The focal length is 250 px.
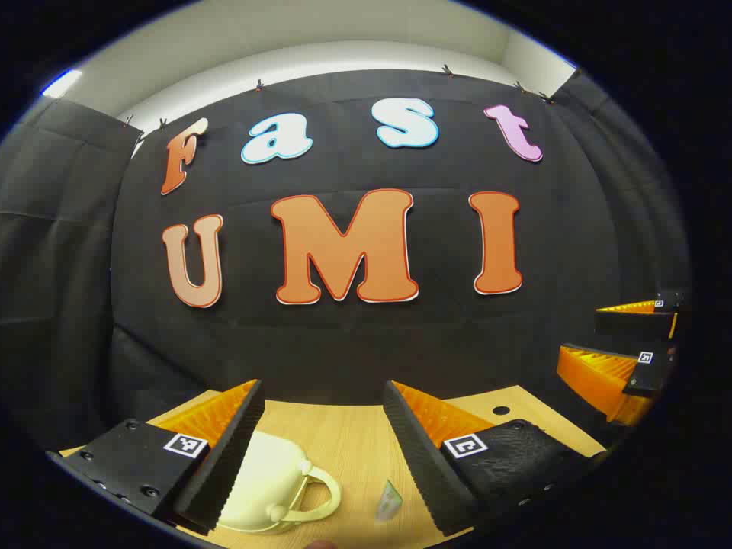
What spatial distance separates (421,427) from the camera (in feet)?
0.298

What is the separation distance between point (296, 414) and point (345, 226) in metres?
0.635

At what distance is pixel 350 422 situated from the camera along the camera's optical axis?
0.578 m

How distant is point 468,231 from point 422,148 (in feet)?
0.938

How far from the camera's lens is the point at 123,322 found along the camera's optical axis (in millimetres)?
631

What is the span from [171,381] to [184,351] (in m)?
0.216

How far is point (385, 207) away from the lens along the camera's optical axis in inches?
23.54

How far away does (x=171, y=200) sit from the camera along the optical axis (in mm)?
606

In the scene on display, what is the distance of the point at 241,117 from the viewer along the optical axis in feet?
1.883

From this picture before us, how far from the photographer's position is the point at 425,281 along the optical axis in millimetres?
620

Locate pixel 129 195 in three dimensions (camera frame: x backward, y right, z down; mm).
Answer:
(-602, -965, -397)

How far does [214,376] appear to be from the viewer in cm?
65.9

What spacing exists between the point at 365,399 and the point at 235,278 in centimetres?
56.9

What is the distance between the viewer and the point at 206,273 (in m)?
0.623

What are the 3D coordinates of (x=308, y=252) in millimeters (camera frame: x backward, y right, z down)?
(-600, -144, -65)

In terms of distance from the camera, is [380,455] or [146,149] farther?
[146,149]

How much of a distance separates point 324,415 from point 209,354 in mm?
443

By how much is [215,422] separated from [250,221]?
0.636m

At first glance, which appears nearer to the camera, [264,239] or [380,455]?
[380,455]

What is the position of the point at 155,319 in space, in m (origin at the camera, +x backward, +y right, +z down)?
(-0.645, -0.773, 0.195)
